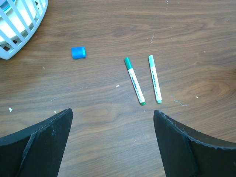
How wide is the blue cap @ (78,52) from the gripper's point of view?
31 millimetres
